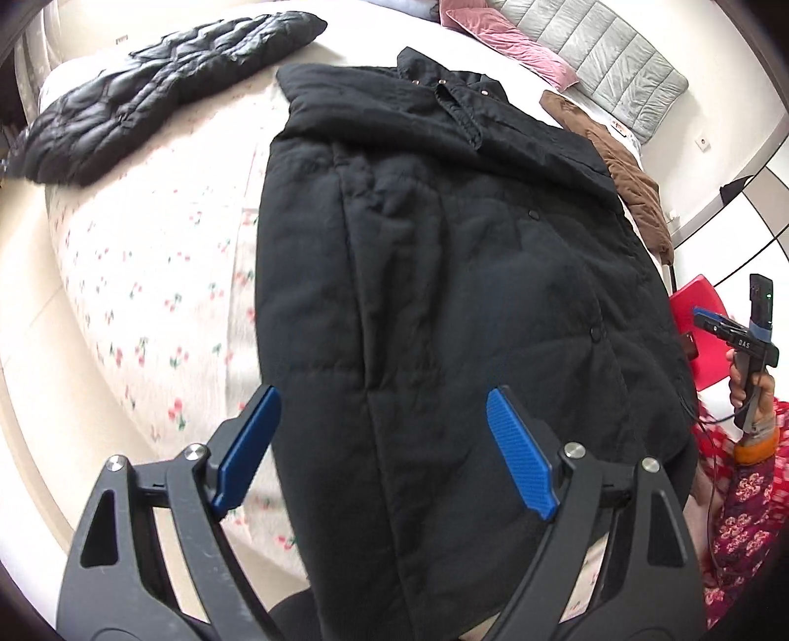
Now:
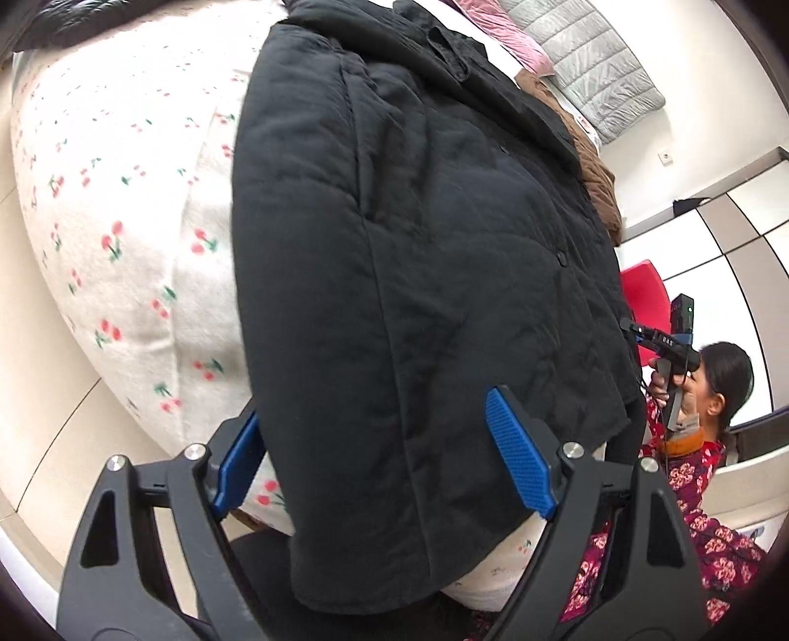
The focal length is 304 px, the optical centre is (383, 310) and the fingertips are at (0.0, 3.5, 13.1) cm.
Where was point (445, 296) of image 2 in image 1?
[447, 438]
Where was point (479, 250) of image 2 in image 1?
[489, 378]
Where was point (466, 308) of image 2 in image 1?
[469, 443]
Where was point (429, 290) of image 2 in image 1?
[431, 439]
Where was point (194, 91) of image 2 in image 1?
[211, 249]
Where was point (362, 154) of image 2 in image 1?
[365, 318]
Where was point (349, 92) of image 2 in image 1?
[350, 234]
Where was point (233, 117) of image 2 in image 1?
[251, 276]
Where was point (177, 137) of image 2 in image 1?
[206, 312]
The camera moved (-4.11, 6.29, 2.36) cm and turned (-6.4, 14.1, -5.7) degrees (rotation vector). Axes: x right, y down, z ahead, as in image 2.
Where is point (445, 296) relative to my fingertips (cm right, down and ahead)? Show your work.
In image 1: (447, 438)
Lens distortion: too large to triangulate
Depth: about 14.2 cm
Right of the camera = (x - centre x) * depth / focal length = (445 - 383) * 14.2 / 304 = 2.9 cm
Down from the camera = (y - centre y) * depth / focal length = (296 - 310) * 14.2 / 304 = -0.7 cm
From the fingertips = (right, down, depth) - fingertips = (2.9, -0.7, 14.2) - (0.0, 3.5, 13.1) = (2.9, -4.2, 1.1) cm
Would closing now pinch that exact spot? no
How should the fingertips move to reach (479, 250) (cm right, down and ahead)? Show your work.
In image 1: (489, 378)
Lens distortion: too large to triangulate
Depth: about 16.8 cm
Right of the camera: about 5.6 cm
Down from the camera: about -3.5 cm
From the fingertips = (right, down, depth) - fingertips = (5.6, -3.5, 16.8) - (0.0, 3.5, 13.1) = (5.6, -7.0, 3.7) cm
Would closing now pinch that exact spot? no
